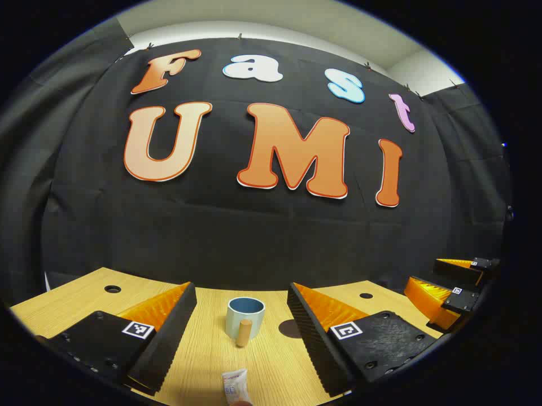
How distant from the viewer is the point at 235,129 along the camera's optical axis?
1.743ft

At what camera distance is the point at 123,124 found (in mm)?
459

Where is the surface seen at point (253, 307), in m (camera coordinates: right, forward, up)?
(-0.027, 0.330, -0.255)

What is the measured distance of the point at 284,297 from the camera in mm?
520

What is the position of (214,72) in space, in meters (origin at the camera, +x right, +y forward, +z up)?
(-0.194, 0.529, 0.617)

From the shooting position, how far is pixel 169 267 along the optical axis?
19.87 inches

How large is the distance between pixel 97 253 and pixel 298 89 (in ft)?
3.59

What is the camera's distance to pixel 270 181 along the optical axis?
0.55 meters

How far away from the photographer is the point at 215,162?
520 millimetres

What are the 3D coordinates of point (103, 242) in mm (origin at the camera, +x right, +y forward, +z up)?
(-613, 439, -169)

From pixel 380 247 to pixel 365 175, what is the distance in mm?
337

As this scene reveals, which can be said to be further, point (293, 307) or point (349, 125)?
point (349, 125)

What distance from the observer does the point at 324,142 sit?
0.58 metres

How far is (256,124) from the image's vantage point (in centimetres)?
53.6

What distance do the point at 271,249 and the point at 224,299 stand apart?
0.782 ft

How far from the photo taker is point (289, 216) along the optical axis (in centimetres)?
57.9

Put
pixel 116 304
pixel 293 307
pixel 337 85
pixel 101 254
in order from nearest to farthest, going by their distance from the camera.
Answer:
pixel 293 307 → pixel 116 304 → pixel 101 254 → pixel 337 85

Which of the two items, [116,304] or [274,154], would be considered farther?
[274,154]

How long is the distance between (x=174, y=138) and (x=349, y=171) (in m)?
0.61

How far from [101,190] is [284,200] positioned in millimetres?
666

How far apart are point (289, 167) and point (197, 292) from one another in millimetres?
536

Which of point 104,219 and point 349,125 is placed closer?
point 104,219

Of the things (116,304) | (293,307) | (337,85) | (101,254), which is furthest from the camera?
(337,85)
